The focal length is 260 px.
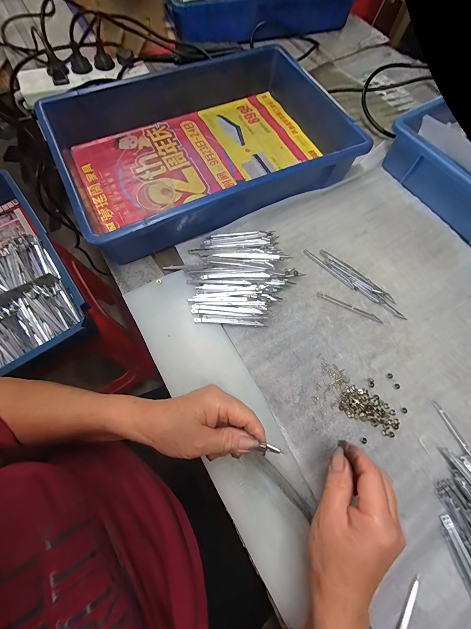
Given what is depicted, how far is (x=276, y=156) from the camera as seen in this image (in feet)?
1.50

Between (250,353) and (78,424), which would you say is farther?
(250,353)

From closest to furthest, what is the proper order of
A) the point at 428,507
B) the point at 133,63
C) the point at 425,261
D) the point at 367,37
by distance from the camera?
1. the point at 428,507
2. the point at 425,261
3. the point at 133,63
4. the point at 367,37

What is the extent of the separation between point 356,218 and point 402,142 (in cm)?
12.6

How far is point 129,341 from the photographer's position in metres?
0.64

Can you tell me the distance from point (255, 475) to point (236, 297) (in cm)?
20.6

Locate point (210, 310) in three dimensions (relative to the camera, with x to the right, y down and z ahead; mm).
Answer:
(-32, -5, 343)

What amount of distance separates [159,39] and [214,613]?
0.94m

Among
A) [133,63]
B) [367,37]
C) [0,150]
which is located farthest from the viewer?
[0,150]

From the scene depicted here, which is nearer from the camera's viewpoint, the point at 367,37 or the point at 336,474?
the point at 336,474

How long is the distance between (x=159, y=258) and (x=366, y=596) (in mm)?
397

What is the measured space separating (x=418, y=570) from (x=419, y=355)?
22.5cm

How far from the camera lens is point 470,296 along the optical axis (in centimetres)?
37.9

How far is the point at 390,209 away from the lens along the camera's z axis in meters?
0.43

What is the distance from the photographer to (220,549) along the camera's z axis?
34.5cm

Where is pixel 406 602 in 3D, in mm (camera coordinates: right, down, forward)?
(163, 273, 249)

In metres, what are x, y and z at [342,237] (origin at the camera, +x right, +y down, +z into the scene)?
(0.168, -0.121, 0.414)

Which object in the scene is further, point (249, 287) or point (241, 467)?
point (249, 287)

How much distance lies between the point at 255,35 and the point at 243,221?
48.3 cm

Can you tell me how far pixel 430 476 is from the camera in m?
0.29

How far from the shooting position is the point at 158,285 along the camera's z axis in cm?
35.8

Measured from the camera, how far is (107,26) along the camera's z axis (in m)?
0.46

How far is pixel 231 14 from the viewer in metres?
0.52
